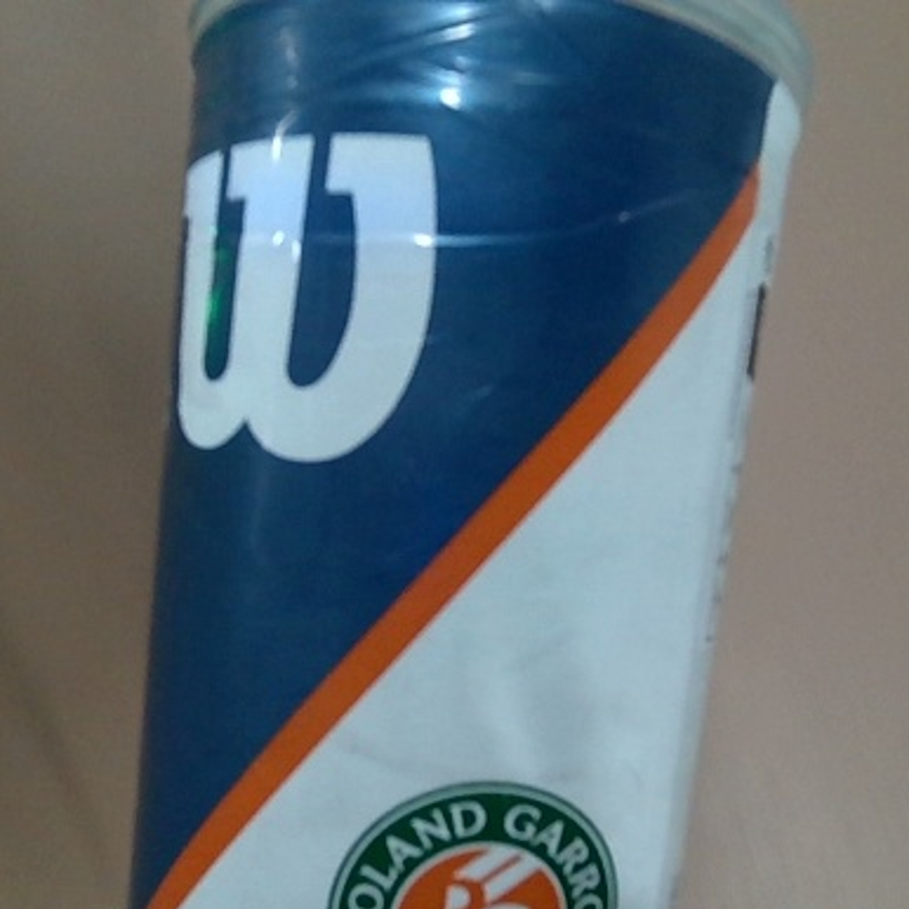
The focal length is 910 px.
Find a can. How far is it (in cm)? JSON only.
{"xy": [481, 222], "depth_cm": 8.7}
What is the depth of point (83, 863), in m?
0.301
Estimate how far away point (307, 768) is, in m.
0.095
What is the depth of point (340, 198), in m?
0.088
